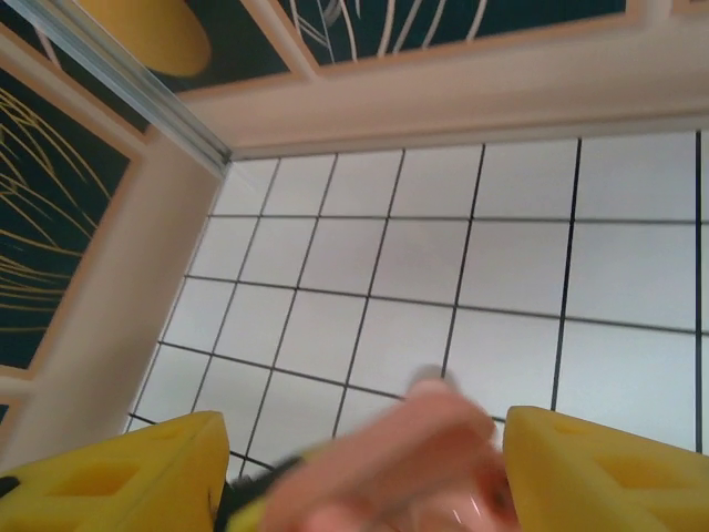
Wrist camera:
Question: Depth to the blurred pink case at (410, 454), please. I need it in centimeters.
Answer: Roughly 9.3 cm.

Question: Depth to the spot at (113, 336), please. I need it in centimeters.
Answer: Roughly 61.6 cm.

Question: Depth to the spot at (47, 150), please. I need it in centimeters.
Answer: Roughly 53.3 cm.

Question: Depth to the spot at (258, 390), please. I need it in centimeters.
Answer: Roughly 50.7 cm.

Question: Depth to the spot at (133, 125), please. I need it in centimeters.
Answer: Roughly 62.6 cm.

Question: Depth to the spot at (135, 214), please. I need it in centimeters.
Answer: Roughly 63.8 cm.

